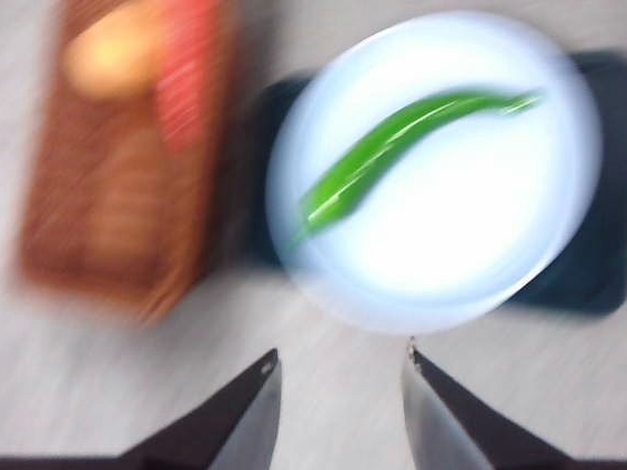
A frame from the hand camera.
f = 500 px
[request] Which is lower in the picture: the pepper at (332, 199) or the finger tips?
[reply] the finger tips
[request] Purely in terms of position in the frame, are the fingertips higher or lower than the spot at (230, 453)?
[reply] higher
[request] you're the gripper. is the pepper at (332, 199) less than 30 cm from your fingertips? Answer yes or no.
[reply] yes
